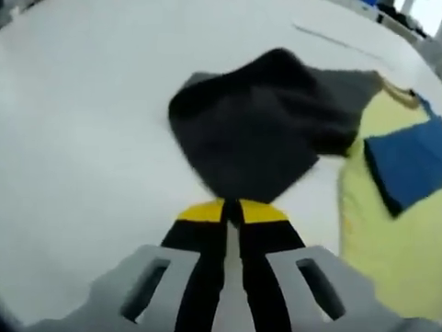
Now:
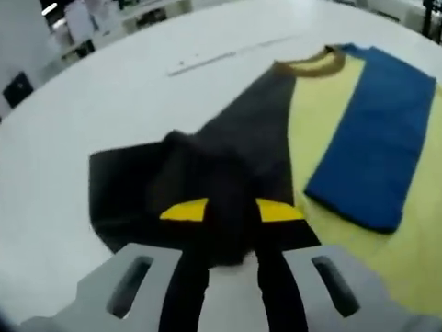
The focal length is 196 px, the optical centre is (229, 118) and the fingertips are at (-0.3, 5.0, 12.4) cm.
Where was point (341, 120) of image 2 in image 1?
[398, 131]
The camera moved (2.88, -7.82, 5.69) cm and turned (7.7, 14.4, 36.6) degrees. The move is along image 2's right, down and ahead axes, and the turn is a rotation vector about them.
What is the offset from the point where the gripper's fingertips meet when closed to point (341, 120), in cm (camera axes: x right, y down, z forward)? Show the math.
In image 1: (398, 131)
Lens distortion: too large to triangulate
Depth by eye ~ 18.0 cm
Right of the camera ~ 11.6 cm
Down from the camera ~ 0.2 cm
From the fingertips = (right, down, depth) - fingertips = (11.6, 0.2, 18.0) - (-0.3, 5.0, 12.4) = (11.9, -4.8, 5.6) cm
If I closed now, would that point be between the fingertips? no
